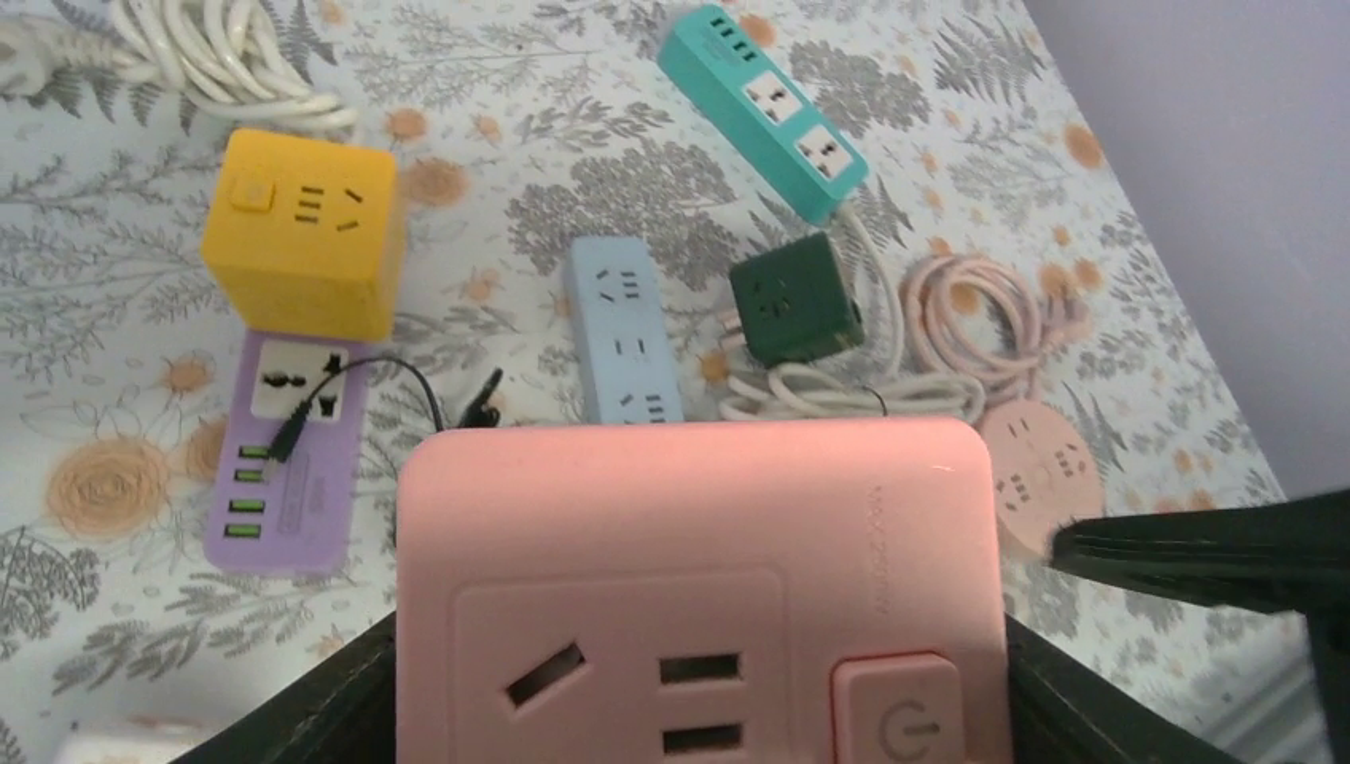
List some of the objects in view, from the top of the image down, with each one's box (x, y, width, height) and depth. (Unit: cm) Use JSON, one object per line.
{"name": "white coiled cable", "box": [0, 0, 360, 140], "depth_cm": 32.1}
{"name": "teal power strip", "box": [657, 5, 212, 221], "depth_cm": 44.4}
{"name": "yellow power socket cube", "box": [201, 129, 205, 213], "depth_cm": 25.2}
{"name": "dark green cube", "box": [729, 232, 135, 134], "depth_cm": 36.4}
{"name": "light blue power strip", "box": [565, 237, 118, 188], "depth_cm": 35.4}
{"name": "pink coiled cable", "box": [903, 256, 188, 151], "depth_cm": 50.0}
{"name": "purple power strip", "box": [204, 331, 165, 244], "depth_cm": 27.4}
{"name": "black short cable", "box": [267, 355, 236, 111], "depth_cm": 33.0}

